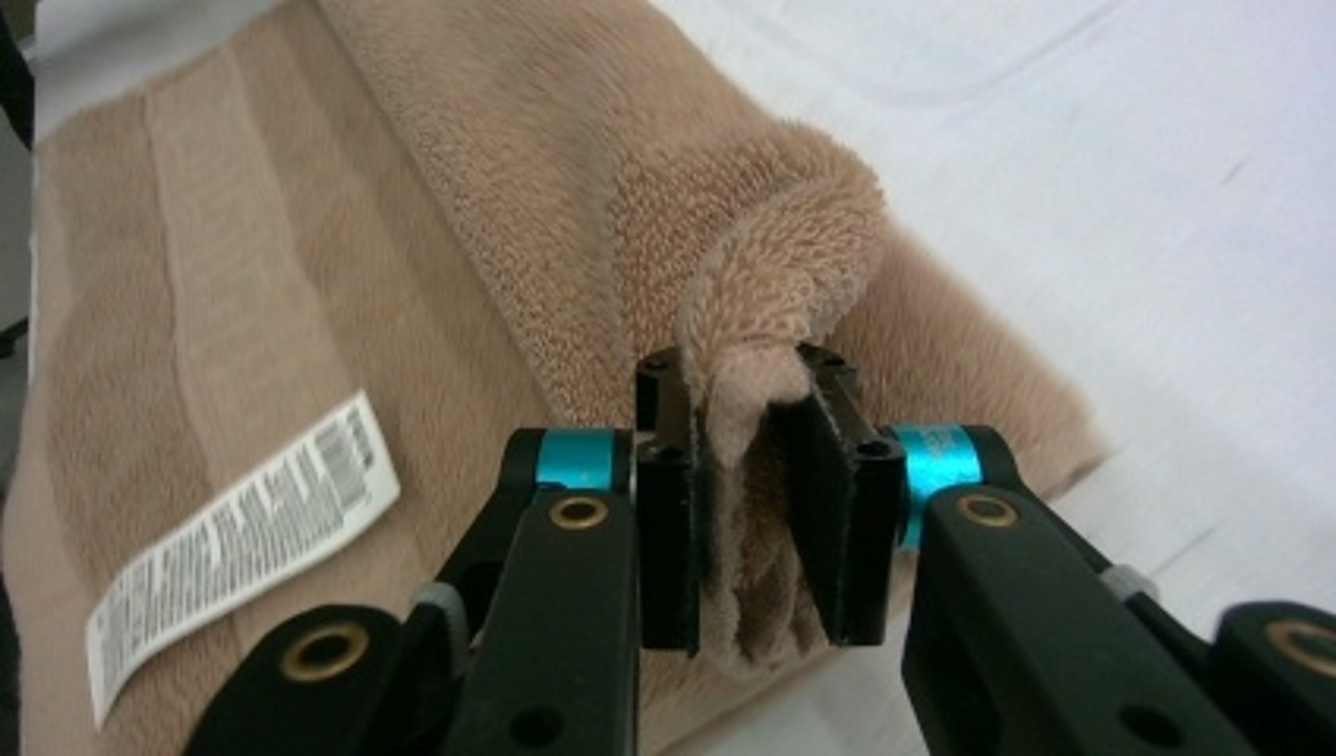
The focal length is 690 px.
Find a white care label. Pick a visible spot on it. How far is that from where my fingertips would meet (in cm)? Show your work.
Where the fingertips would meet: at (721, 417), depth ≈ 11.2 cm
White care label: at (237, 546), depth ≈ 17.1 cm
Forward = object depth - fingertip depth = 17.1 - 11.2 = 5.9 cm
Right of the fingertips ≈ -11.6 cm
Down from the fingertips ≈ 3.6 cm
Straight-line distance = sqrt(forward^2 + right^2 + down^2) = sqrt(5.9^2 + (-11.6)^2 + 3.6^2) = 13.5 cm
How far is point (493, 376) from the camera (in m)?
0.173
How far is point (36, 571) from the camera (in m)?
0.186
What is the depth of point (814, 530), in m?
0.085
